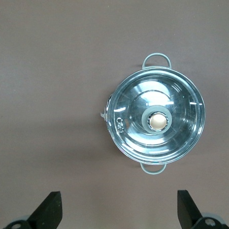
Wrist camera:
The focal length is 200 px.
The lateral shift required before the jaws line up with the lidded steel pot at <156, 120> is 2.6 inches right.
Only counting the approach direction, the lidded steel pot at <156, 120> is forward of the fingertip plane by 10.9 inches.
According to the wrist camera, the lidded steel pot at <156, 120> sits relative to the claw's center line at 1.2 inches up.
